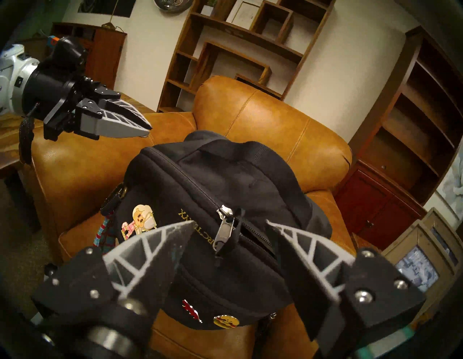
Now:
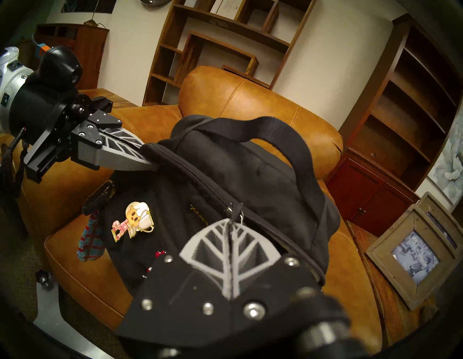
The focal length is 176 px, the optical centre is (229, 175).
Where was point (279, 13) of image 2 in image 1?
[294, 24]
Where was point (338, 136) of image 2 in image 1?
[346, 148]
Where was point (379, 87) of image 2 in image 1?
[391, 99]
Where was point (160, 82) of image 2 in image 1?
[175, 87]
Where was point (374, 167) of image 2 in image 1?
[383, 180]
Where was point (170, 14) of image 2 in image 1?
[187, 21]
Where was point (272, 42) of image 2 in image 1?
[286, 53]
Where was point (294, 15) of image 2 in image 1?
[308, 26]
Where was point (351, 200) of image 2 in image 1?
[359, 212]
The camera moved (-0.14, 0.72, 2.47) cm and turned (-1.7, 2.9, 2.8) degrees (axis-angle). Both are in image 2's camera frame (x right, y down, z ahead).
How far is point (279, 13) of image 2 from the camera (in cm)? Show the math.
Match in image 1: (294, 24)
Lens distortion: too large to triangulate
Estimated depth ≈ 132.4 cm
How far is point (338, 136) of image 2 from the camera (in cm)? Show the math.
Match in image 1: (346, 148)
Lens distortion: too large to triangulate
Estimated depth ≈ 77.6 cm
